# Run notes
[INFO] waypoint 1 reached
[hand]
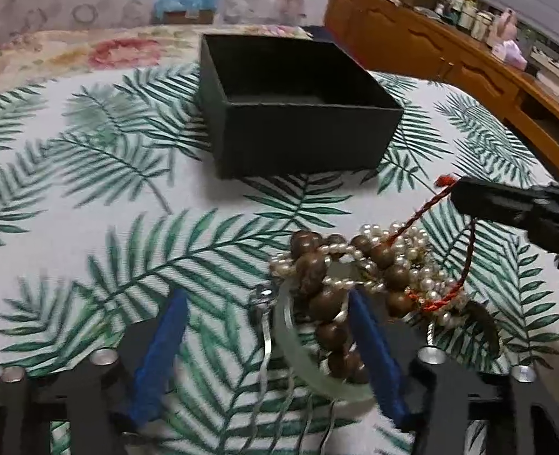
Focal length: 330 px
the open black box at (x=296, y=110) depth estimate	186mm
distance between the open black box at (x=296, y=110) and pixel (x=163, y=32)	1226mm
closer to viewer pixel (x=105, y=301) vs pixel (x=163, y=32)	Pixel (x=105, y=301)
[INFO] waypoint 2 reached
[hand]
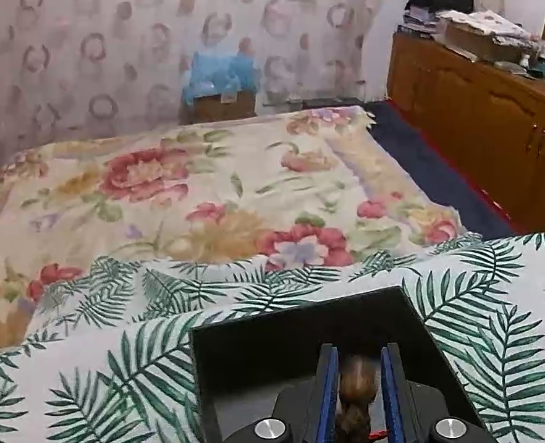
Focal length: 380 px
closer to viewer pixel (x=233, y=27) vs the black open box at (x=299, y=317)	The black open box at (x=299, y=317)
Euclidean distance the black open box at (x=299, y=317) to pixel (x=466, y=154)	1658mm
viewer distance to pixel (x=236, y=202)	915mm
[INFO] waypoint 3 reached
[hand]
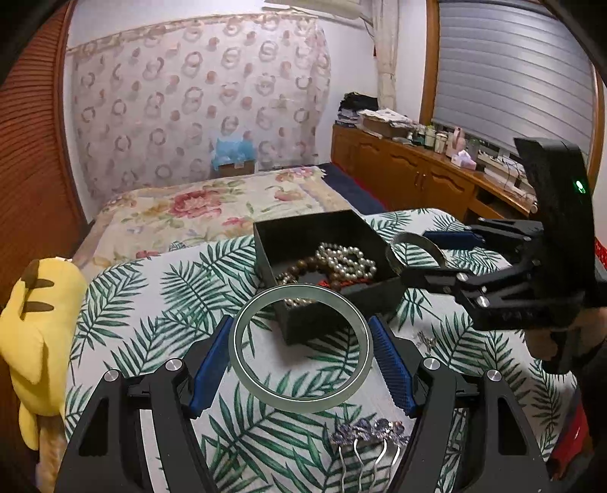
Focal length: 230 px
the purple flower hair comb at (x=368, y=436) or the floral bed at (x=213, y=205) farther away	The floral bed
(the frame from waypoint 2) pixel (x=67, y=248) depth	783mm
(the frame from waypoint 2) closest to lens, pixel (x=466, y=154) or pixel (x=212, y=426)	Pixel (x=212, y=426)
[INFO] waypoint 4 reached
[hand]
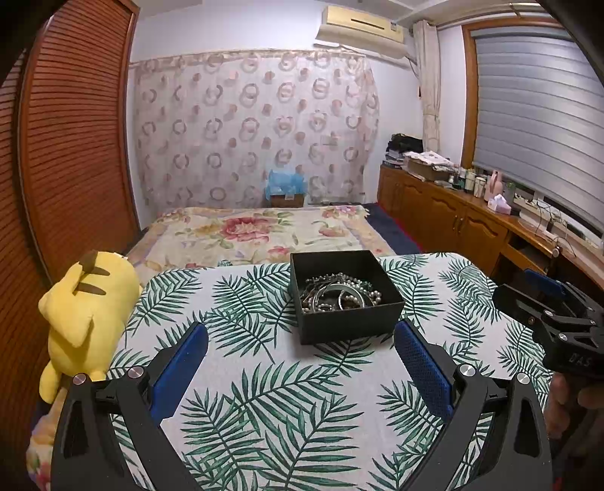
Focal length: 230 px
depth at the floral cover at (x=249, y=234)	1169mm
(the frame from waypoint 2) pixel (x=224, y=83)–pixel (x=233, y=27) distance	306mm
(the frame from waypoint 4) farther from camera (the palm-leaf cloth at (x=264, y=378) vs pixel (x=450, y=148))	Pixel (x=450, y=148)
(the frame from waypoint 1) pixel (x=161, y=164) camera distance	213mm
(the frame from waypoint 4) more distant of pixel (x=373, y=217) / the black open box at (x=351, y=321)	Pixel (x=373, y=217)
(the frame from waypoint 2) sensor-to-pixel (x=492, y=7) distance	1546mm
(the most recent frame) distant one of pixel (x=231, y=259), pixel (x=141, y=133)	Pixel (x=141, y=133)
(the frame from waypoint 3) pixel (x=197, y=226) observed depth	867mm
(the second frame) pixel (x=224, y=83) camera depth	1805mm
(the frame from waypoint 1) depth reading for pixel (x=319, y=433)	126mm
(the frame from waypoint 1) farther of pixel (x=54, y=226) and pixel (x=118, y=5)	Pixel (x=118, y=5)
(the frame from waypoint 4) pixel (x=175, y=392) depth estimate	68mm
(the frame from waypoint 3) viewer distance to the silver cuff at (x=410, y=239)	204mm
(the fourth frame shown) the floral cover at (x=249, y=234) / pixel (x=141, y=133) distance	1613mm
